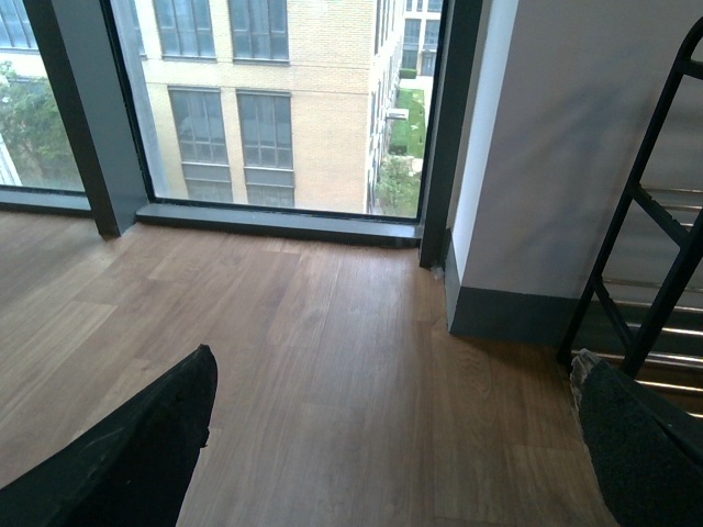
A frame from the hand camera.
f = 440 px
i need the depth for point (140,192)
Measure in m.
1.234 metres

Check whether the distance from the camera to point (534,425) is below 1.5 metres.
yes

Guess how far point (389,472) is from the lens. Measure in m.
0.616 metres

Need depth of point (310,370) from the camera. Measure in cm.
77.4 centimetres

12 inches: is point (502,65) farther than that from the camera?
yes

